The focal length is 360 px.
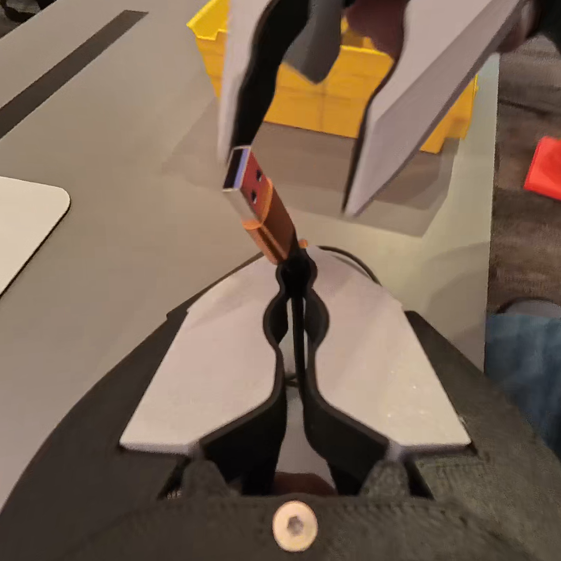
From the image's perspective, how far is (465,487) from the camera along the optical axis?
0.182 ft

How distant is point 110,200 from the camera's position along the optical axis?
38.5 cm

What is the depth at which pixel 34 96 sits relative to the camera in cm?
49.8

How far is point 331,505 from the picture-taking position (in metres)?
0.051

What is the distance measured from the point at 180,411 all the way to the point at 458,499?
0.050 m

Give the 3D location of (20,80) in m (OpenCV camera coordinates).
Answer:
(-0.367, -0.284, 0.523)

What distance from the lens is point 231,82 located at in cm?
10.2

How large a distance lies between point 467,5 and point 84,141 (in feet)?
1.536

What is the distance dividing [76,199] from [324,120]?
28.2 centimetres

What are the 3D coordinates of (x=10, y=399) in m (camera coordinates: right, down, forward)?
(-0.203, 0.090, 0.280)

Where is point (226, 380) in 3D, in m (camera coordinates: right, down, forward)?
(-0.011, 0.021, 0.076)

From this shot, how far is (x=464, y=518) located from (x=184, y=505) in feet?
0.130

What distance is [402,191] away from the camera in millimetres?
360

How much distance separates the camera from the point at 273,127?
1.408ft

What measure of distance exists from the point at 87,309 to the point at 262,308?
27.4 cm

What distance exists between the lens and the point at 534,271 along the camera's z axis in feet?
3.552

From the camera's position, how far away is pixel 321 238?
0.336 meters
